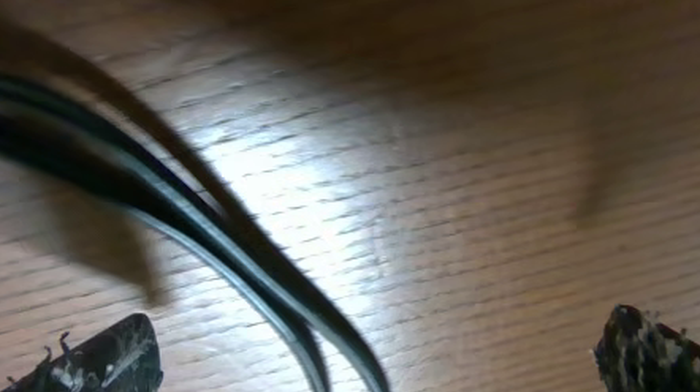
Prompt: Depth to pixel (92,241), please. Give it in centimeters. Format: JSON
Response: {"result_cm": 9.6}

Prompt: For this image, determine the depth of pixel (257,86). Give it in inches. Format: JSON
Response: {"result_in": 3.4}

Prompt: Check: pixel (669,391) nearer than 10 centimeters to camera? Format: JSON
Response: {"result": true}

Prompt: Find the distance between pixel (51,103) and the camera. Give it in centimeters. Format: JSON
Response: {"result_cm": 8.2}

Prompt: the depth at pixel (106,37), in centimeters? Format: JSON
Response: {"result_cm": 7.8}

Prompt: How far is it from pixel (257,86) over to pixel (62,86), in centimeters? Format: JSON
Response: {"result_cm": 3.0}

